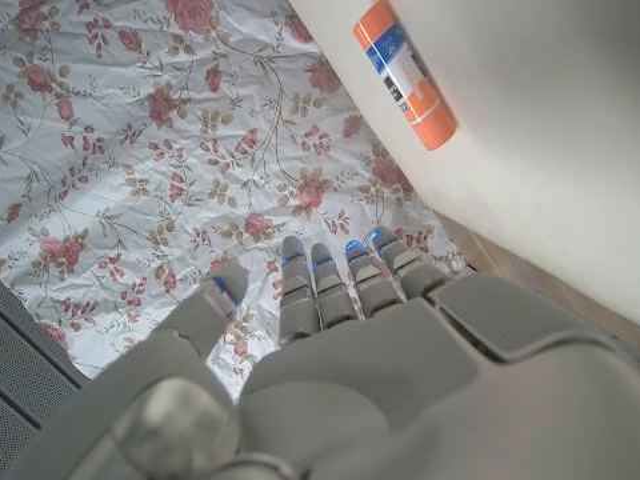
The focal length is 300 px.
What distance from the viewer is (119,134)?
0.617m

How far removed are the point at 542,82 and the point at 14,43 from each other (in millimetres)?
874

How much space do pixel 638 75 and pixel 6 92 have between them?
0.913 m

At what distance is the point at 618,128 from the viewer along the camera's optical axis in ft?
0.378

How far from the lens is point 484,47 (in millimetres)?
154

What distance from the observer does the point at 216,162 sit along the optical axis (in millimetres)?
601

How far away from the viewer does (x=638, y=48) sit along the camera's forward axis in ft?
0.304

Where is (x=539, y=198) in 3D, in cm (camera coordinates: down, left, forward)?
(-2.6, -14.9, 19.7)

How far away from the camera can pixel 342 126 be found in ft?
1.907

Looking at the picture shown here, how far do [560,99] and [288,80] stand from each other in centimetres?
52.7

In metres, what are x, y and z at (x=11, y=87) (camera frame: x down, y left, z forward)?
(-0.273, 0.599, 0.615)

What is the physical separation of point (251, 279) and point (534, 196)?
51.5 centimetres

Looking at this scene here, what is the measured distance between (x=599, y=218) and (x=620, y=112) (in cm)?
6.9

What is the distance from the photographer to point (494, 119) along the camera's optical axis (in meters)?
0.187

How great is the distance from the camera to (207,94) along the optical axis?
0.592m

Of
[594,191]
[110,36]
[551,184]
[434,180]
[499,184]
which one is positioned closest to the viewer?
[594,191]

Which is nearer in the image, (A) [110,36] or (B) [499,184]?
(B) [499,184]

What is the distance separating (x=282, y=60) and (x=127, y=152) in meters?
0.349

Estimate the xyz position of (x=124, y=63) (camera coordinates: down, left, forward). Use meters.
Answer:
(-0.311, 0.373, 0.596)

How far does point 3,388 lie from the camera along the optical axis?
3.488 feet

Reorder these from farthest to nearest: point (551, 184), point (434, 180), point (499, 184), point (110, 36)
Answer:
point (110, 36) > point (434, 180) > point (499, 184) > point (551, 184)

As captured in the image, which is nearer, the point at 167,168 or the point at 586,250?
the point at 586,250

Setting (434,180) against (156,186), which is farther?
(156,186)
